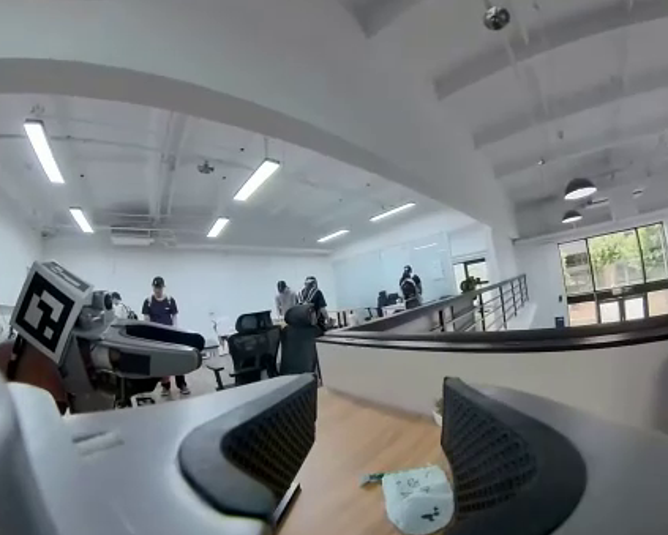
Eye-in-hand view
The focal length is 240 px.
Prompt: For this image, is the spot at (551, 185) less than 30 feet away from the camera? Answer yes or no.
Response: yes

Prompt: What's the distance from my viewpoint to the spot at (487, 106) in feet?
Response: roughly 9.0 feet

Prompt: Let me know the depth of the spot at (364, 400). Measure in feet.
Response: roughly 3.1 feet

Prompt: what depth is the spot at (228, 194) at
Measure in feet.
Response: roughly 16.3 feet

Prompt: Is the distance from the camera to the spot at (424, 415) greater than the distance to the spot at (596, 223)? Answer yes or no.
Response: no

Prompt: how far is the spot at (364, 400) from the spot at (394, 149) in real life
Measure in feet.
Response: roughly 5.9 feet

